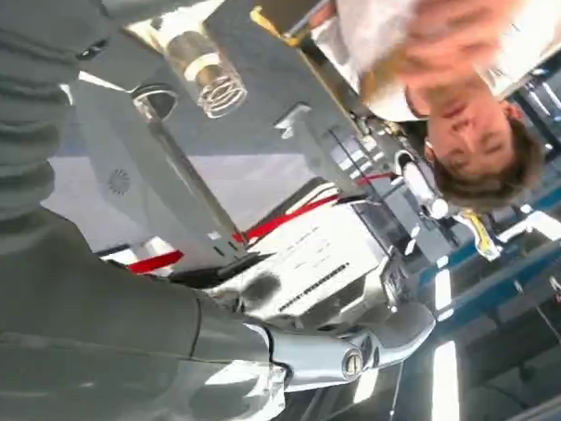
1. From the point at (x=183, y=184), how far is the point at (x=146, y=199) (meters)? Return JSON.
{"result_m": 0.19}
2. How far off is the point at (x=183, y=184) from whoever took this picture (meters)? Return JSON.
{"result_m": 1.61}
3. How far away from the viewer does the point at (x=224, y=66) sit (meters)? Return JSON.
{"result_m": 0.51}
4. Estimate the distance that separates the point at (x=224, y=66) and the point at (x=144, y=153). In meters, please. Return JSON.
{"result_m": 1.13}
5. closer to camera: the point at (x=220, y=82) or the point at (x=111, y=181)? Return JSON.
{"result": "point at (x=220, y=82)"}
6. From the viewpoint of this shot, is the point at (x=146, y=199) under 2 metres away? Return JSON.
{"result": true}
